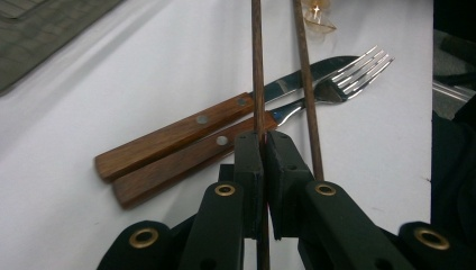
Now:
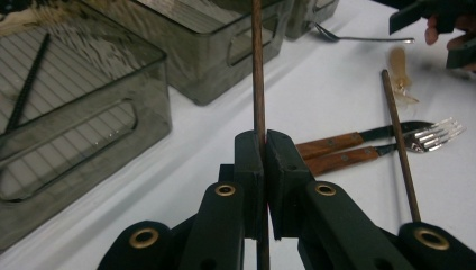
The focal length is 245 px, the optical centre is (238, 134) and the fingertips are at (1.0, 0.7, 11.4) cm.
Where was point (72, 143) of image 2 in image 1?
out of view
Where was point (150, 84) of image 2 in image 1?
out of view
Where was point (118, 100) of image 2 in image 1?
out of view
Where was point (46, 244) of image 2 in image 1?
out of view
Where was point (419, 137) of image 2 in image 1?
[336, 82]
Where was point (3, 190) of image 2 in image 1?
out of view
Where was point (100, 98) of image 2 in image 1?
out of view
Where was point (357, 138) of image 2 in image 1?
[246, 103]
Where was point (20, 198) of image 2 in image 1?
out of view
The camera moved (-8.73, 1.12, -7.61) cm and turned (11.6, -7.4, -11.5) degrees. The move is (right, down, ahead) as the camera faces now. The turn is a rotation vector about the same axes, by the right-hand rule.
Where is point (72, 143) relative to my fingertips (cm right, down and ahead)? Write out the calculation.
Same point in image 1: out of view, so can't triangulate
Estimated depth: about 19.2 cm
Right of the camera: about -13.2 cm
Down from the camera: about 0.7 cm
From the fingertips = (right, down, depth) - fingertips = (-13.2, 0.7, 19.2) - (1.0, 0.7, 11.4) = (-14.2, 0.0, 7.8) cm
Between the fingers? no
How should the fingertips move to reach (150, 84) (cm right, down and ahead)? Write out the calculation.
Same point in image 1: out of view, so can't triangulate
Estimated depth: about 16.6 cm
Right of the camera = (x - centre x) * depth / focal length = (150 - 238) * 16.6 / 245 = -6.0 cm
Down from the camera = (y - centre y) * depth / focal length = (84 - 134) * 16.6 / 245 = -3.4 cm
From the fingertips = (right, down, depth) - fingertips = (-6.0, -3.4, 16.6) - (1.0, 0.7, 11.4) = (-7.0, -4.1, 5.2) cm
Between the fingers? no
